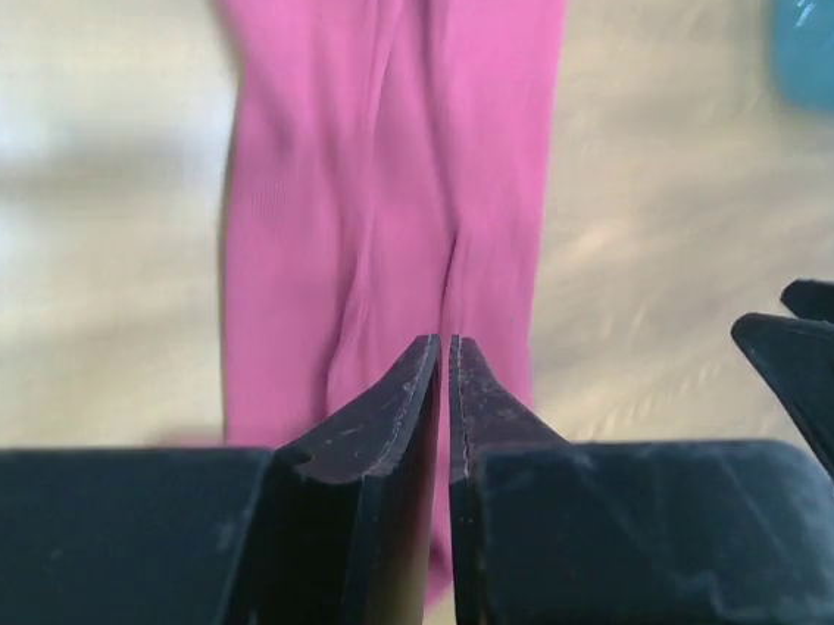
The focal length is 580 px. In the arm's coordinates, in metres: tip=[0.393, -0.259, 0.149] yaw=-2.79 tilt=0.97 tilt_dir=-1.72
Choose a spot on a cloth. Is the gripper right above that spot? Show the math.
Cloth: pixel (399, 46)
Going straight down, the gripper lands at: (285, 299)
Gap right in the image ≈ 0.056 m
Gap up in the image ≈ 0.119 m
Image right, in the arm's axes = (cos(yaw), sin(yaw)) = (cos(-2.79), sin(-2.79)) = (-0.939, -0.344)
Image up, in the arm's axes = (-sin(yaw), cos(yaw)) = (0.344, -0.939)
Move = gap right * image right + gap up * image up = 0.056 * (-0.939, -0.344) + 0.119 * (0.344, -0.939) = (-0.012, -0.131) m
Goal = tip + move = (0.393, -0.259) + (-0.012, -0.131) = (0.381, -0.390) m
Length of the move = sqrt((-0.012)^2 + (-0.131)^2) = 0.132 m
Lined up (within 0.02 m)? 0.132 >= 0.02, so no
